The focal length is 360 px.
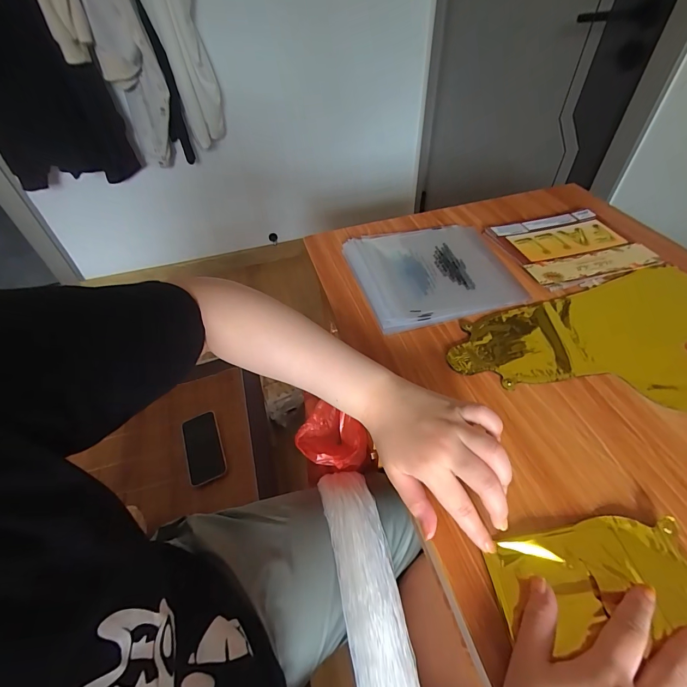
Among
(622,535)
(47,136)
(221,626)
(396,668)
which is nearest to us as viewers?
(622,535)

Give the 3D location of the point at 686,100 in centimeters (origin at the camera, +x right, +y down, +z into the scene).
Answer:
(63.8, -45.2, 67.5)

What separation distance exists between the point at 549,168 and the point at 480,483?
168.7 centimetres

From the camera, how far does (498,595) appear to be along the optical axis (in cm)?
28.0

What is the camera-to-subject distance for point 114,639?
238mm

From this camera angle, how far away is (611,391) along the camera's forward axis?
0.40 meters

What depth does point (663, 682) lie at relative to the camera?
8.81 inches

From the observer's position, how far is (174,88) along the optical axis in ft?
3.88

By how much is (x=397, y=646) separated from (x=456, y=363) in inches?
13.19

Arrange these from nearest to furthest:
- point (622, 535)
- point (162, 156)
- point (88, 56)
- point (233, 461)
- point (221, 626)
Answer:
point (622, 535)
point (221, 626)
point (233, 461)
point (88, 56)
point (162, 156)

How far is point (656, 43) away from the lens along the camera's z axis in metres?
0.67

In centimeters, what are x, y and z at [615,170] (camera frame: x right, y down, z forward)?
(60.2, -38.2, 80.5)

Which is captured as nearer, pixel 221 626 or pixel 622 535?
pixel 622 535

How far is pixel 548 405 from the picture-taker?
38.7cm

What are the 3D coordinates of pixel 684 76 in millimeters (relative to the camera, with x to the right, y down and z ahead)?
(620, -486, 662)

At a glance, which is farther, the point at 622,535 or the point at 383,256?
the point at 383,256

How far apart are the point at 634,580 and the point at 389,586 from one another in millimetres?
281

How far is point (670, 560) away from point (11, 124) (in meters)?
1.69

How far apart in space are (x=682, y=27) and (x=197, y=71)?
124.8 centimetres

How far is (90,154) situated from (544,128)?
1.62 metres

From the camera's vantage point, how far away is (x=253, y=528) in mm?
496

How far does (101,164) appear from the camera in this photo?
48.84 inches
